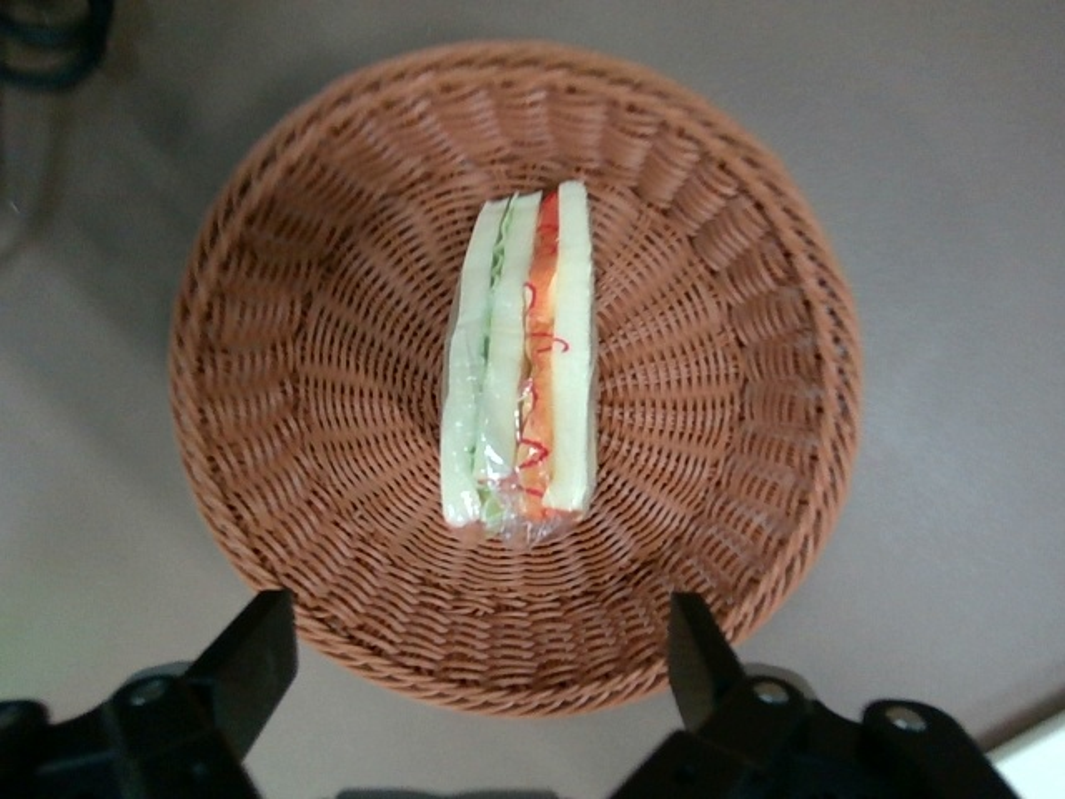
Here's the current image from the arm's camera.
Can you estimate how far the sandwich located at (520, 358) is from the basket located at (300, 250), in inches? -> 4.9 inches.
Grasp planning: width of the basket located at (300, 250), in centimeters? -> 28.8 centimeters.
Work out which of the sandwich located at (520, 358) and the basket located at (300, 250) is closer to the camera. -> The sandwich.
